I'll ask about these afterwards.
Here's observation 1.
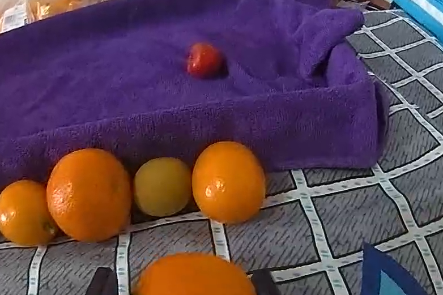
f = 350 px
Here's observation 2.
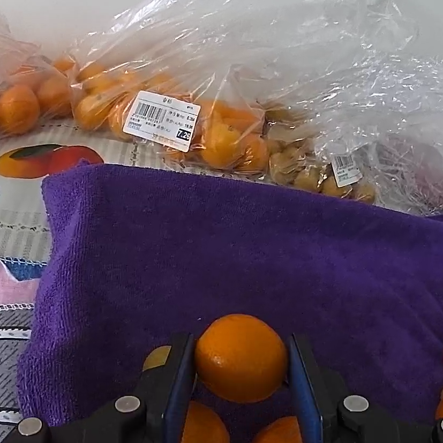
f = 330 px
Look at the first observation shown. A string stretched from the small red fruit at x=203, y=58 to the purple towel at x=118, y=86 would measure 0.06m.
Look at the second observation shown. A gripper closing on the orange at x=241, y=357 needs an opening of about 0.03m.
